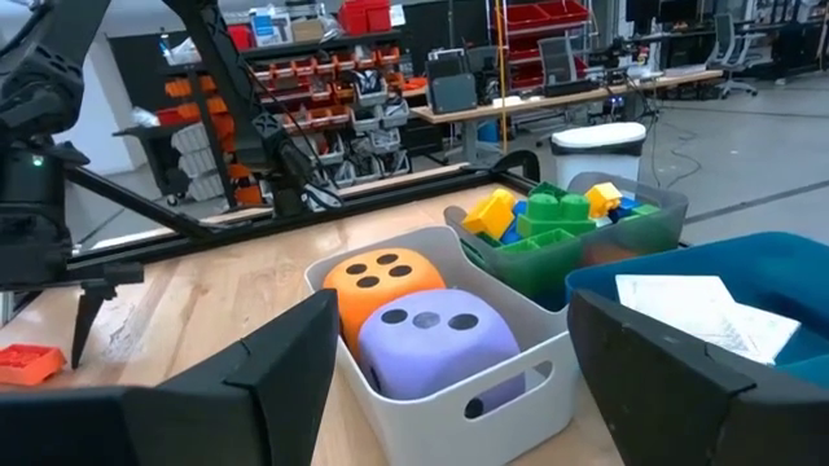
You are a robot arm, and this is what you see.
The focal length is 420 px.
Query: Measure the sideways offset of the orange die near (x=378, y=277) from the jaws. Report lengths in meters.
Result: 0.039 meters to the left
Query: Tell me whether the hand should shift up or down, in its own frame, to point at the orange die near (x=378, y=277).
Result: down
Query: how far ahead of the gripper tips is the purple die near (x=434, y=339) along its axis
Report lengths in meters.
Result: 0.099 meters
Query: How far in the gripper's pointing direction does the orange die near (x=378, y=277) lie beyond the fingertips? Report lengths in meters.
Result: 0.182 meters
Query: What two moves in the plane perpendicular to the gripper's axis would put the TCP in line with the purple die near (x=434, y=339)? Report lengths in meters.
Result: 0.001 meters to the left and 0.079 meters down
